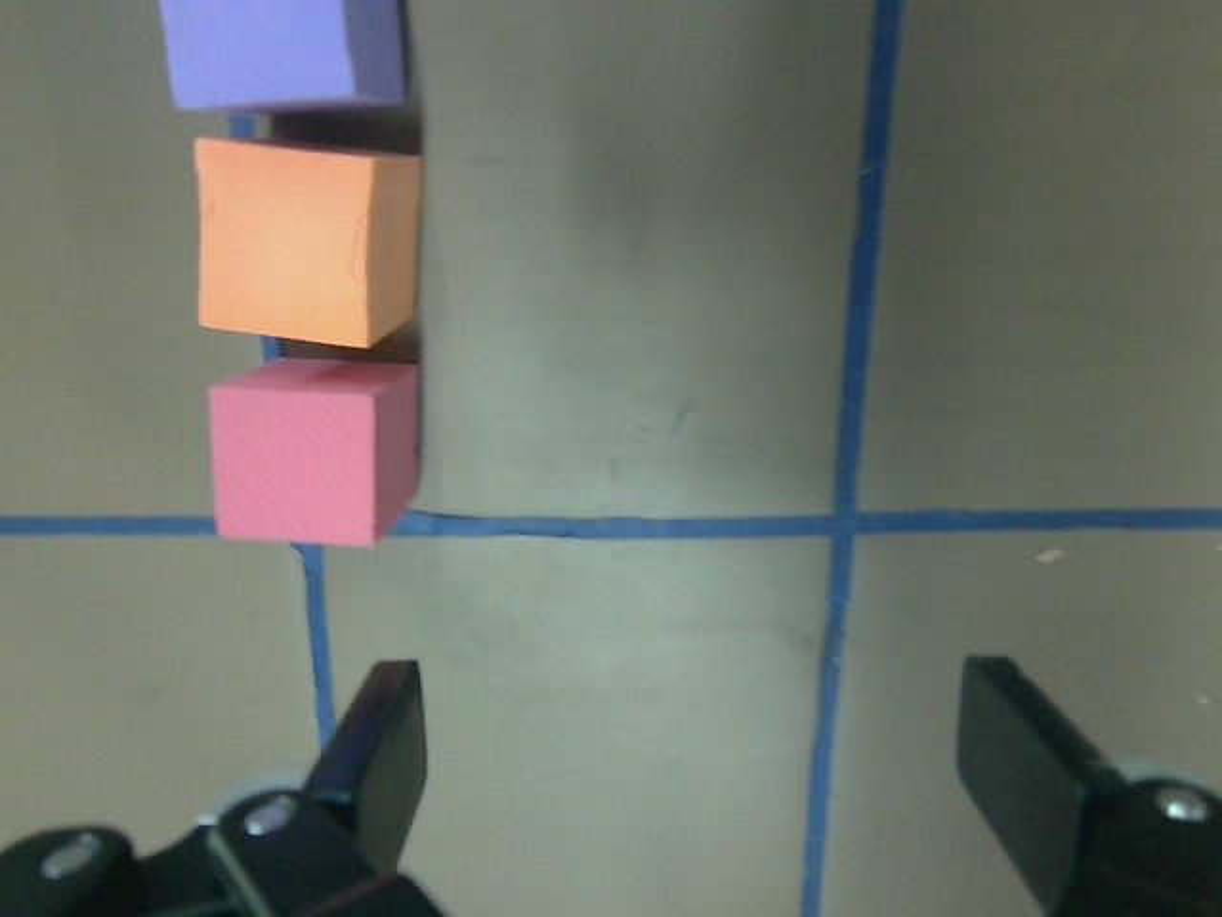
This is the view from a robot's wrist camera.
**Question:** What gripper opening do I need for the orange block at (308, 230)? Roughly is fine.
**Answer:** Approximately 3in

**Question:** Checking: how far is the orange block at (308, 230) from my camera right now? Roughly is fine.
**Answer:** Approximately 12in

